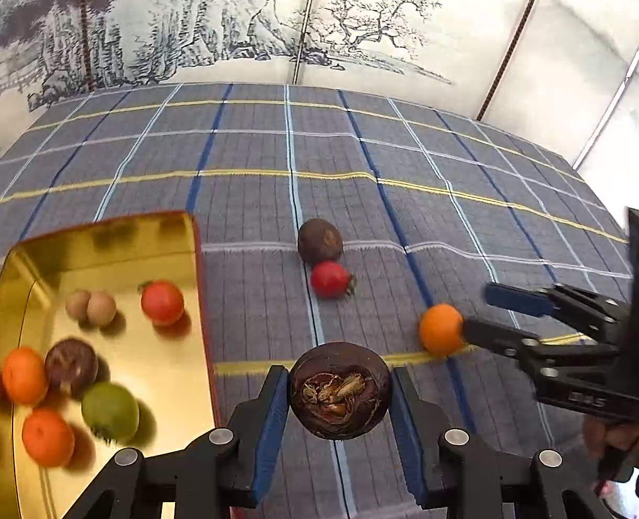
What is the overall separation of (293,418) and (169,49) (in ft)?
2.389

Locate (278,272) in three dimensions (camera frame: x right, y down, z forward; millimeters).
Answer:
(-33, 10, 262)

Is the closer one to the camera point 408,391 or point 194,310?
point 408,391

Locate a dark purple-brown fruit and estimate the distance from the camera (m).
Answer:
(340, 390), 0.102 m

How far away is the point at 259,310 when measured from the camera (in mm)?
237

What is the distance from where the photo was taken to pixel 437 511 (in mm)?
152

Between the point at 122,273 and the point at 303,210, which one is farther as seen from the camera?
the point at 303,210

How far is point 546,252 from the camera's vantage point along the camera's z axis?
14.18 inches

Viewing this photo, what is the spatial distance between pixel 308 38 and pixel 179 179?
0.501m

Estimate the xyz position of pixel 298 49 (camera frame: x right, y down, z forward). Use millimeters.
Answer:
(-53, -470, 612)

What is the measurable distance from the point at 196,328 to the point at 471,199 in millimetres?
364

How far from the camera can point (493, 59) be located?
611 millimetres

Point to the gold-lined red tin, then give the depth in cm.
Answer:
(136,227), 21.8 cm

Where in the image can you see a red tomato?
(332, 280)

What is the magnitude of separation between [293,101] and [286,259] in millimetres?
351

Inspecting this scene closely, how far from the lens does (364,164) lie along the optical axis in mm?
392

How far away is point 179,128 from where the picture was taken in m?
0.397

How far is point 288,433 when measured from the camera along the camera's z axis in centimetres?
18.1

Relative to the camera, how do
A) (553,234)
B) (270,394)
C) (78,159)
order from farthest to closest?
1. (553,234)
2. (78,159)
3. (270,394)

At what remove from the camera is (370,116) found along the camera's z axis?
0.513 metres
